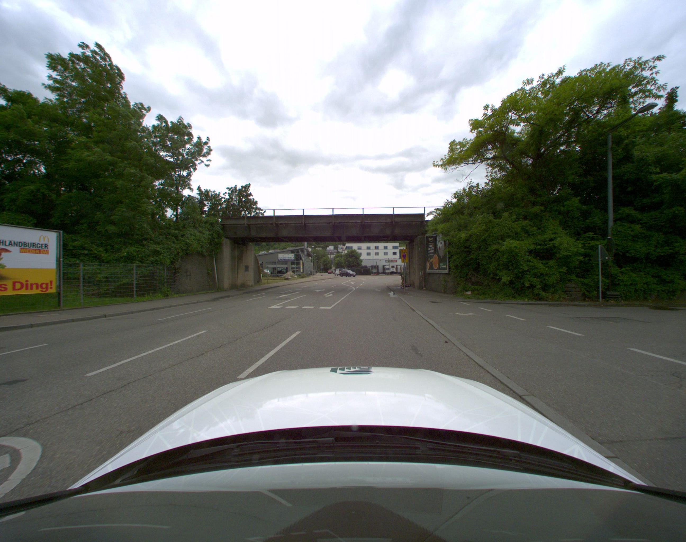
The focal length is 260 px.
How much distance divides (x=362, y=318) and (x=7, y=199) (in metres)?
25.6

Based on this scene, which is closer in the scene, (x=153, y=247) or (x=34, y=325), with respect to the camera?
(x=34, y=325)

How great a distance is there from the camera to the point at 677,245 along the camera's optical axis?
11345 millimetres

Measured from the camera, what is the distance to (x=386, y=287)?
27.4 m

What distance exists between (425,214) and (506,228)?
7822 millimetres

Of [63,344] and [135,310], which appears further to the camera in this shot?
[135,310]

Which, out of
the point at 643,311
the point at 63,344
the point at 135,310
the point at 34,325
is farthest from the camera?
the point at 135,310

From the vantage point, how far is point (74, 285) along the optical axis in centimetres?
1437

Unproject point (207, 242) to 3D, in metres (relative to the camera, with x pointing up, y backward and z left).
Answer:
(2.12, -20.45, 11.20)

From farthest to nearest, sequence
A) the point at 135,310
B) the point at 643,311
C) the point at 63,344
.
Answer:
the point at 135,310
the point at 643,311
the point at 63,344

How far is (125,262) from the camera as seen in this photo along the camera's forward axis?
15734mm

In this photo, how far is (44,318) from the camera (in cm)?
923

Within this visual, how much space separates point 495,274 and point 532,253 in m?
1.94

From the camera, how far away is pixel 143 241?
16529 mm

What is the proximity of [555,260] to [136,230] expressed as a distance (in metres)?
23.5

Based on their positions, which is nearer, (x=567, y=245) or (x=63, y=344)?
(x=63, y=344)

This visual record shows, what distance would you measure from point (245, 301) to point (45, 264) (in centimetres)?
815

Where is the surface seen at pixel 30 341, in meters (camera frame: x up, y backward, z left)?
(-1.75, -6.28, 7.75)

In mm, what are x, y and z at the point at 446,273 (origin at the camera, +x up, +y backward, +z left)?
(-250, -15890, -6132)

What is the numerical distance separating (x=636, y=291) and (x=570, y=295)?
306 centimetres

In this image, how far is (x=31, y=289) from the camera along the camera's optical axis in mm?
10217

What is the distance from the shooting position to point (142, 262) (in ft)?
52.8

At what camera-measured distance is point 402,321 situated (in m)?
8.00
